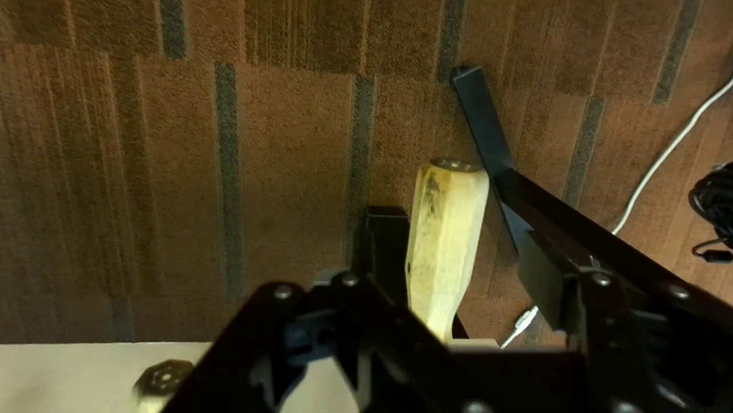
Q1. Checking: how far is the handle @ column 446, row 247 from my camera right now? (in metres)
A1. Roughly 0.211m.

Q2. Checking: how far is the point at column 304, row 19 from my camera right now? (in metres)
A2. Roughly 0.934m.

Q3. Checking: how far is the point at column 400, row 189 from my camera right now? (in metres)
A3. Roughly 1.116m.

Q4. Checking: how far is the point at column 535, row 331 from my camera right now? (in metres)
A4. Roughly 1.358m.

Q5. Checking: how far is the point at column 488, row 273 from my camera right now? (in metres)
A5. Roughly 1.251m.

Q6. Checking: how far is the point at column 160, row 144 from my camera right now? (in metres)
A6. Roughly 0.998m.

